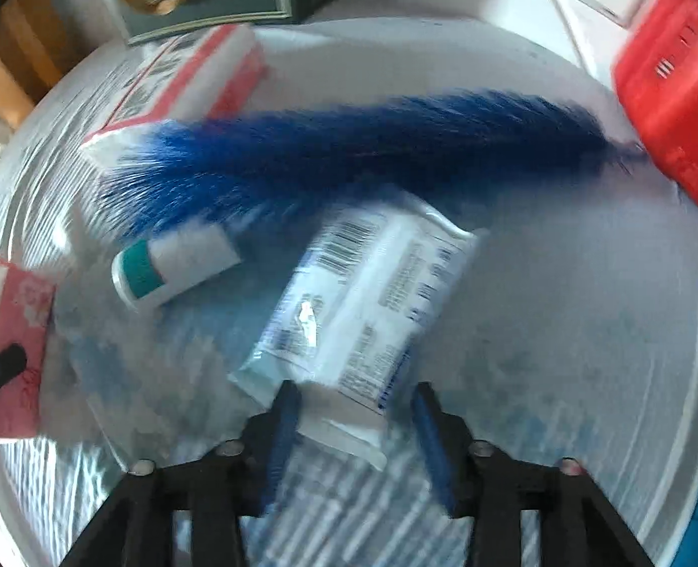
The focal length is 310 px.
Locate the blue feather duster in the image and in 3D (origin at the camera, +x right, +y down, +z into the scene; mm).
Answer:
(362, 142), at (7, -73, 149)

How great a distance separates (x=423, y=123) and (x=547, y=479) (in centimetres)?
17.1

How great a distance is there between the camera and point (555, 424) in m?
0.14

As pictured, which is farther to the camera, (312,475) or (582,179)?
(582,179)

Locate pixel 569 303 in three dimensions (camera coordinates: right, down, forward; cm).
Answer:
(14.0, 1.1, 16.0)

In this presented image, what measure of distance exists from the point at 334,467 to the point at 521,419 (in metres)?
0.11

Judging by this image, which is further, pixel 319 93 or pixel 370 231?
pixel 319 93

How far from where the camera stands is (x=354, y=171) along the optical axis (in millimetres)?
156

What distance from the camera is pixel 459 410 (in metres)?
0.14

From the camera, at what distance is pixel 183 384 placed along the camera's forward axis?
0.15 meters

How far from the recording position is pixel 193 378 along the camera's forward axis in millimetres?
148

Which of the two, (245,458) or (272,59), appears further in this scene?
(272,59)

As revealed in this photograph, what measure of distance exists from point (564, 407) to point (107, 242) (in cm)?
32.8

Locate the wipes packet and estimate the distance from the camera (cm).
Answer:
(362, 308), 12.9 cm

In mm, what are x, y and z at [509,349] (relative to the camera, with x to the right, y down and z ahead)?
(89, 36, 153)

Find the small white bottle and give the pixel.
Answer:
[172,267]

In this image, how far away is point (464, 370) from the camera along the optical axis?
0.15 meters

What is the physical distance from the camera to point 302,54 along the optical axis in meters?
0.23

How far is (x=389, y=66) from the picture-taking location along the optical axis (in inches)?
8.57

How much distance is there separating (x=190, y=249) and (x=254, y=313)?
0.05 m
